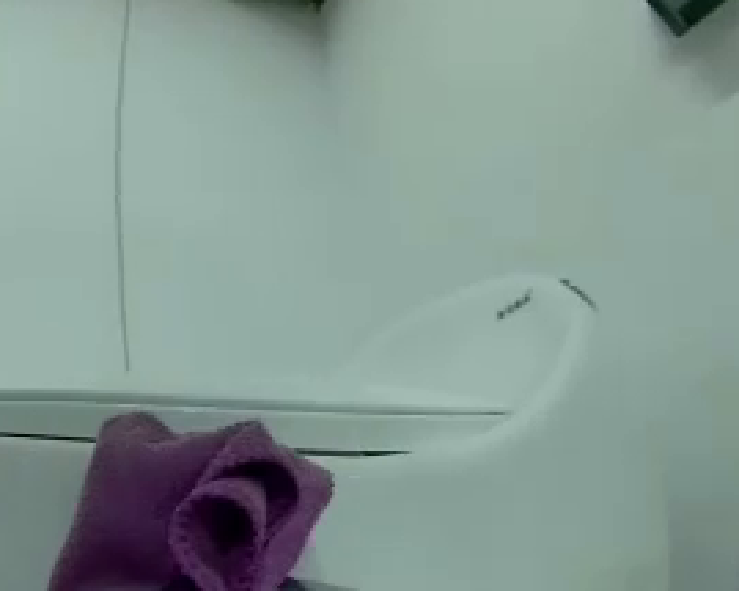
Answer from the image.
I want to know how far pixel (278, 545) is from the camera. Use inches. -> 3.5 in.
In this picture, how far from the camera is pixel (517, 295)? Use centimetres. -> 43.5 cm.
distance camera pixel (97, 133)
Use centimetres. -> 106.1 cm.
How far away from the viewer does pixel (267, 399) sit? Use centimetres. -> 15.1 cm.
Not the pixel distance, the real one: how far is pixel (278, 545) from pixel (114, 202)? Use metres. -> 1.180 m.
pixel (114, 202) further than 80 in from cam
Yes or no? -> No.
